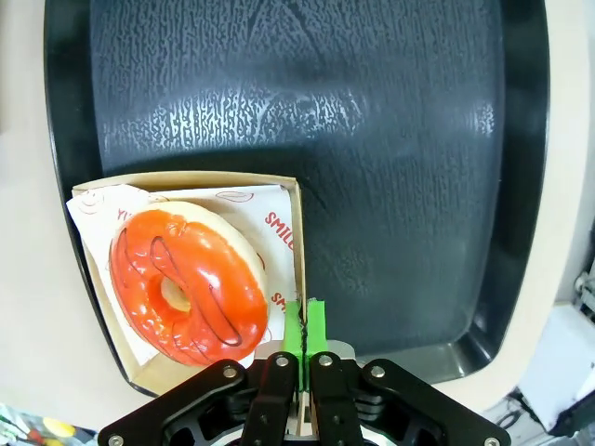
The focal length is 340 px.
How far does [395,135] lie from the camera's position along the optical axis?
0.594ft

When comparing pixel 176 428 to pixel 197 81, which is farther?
pixel 197 81

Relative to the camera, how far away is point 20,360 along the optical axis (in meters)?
0.247

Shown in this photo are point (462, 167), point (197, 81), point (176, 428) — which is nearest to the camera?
point (176, 428)

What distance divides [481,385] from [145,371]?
30.6 centimetres

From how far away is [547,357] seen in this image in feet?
4.097

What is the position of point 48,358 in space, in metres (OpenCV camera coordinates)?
(-0.240, 0.122, 0.244)

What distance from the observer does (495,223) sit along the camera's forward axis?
20.5 cm

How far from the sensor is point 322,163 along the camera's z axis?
0.605ft

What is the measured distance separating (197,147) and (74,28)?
108 millimetres

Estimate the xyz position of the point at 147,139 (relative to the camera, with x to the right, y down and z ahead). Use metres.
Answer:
(-0.085, -0.052, 0.173)

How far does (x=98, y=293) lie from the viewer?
7.00 inches

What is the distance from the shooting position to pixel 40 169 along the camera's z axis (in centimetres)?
18.0

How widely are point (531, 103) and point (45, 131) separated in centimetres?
30.9

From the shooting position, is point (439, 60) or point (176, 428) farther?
point (439, 60)

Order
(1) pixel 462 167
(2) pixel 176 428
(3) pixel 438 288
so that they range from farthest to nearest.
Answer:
(3) pixel 438 288 > (1) pixel 462 167 > (2) pixel 176 428

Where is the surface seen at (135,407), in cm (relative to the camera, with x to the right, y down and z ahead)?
(-15.8, 17.1, 26.9)

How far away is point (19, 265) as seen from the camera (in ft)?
0.677

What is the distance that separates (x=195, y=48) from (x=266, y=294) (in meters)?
0.132

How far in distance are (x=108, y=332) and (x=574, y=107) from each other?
1.215ft

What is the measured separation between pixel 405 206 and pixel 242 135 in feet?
0.344

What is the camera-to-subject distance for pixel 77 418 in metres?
0.281

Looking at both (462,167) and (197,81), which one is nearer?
(197,81)
